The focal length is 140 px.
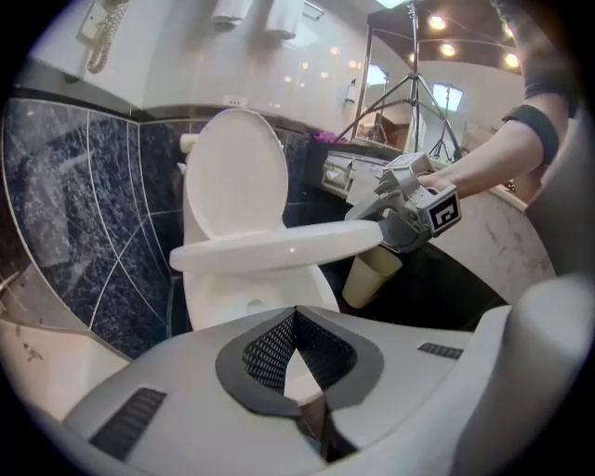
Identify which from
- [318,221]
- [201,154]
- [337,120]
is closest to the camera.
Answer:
[201,154]

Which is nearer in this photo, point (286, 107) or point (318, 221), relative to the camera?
point (286, 107)

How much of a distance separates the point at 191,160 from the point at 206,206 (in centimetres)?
15.4

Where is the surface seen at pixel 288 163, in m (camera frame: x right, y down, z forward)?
(-0.029, -0.404, 0.722)

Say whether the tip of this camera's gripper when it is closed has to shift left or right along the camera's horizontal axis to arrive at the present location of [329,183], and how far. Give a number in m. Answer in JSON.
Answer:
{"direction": "right", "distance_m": 0.159}

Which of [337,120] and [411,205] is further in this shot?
[337,120]

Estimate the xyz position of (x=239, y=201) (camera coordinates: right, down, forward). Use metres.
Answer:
(-0.189, -0.123, 0.462)

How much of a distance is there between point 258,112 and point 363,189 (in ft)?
1.891

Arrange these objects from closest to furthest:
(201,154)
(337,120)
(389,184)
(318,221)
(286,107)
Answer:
1. (389,184)
2. (201,154)
3. (286,107)
4. (337,120)
5. (318,221)

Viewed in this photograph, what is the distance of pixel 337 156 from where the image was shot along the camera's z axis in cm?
55.9

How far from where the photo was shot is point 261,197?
49.7 centimetres

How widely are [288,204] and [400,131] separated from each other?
95.8 cm

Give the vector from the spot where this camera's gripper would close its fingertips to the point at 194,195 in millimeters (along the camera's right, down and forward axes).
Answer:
(-316, -181, 267)

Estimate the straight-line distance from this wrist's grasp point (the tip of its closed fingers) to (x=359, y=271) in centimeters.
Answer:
65.5

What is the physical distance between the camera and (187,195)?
0.365 metres

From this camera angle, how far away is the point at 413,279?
2.080 feet

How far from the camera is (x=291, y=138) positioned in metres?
0.652

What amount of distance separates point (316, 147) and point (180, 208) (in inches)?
29.30

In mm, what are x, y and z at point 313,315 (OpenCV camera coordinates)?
(14, 56, 91)

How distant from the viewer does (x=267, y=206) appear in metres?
0.517

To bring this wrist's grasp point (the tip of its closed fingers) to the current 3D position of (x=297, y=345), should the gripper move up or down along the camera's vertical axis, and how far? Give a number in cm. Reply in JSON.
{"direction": "down", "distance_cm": 3.4}

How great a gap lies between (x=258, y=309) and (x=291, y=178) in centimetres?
68.7

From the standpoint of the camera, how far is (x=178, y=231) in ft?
1.999

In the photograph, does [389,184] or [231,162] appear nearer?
[389,184]

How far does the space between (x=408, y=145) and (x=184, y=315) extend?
1.699 meters

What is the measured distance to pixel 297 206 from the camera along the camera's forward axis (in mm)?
904

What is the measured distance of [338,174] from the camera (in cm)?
56.7
